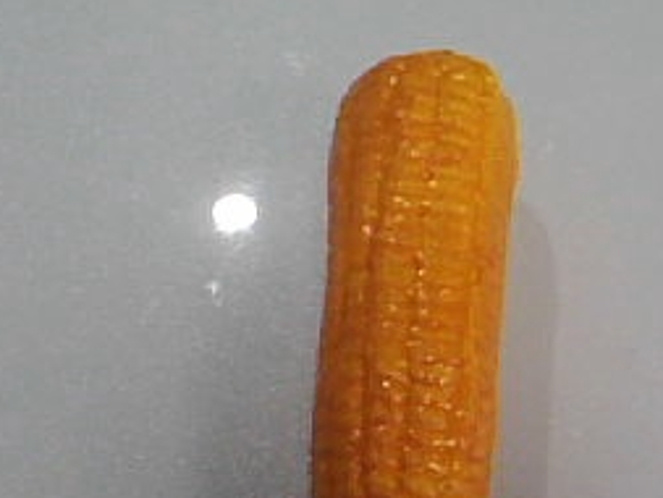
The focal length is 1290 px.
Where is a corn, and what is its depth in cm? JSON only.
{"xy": [425, 166], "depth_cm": 28.9}
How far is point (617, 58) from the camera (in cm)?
35.8
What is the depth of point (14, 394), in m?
0.309
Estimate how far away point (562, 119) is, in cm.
34.8
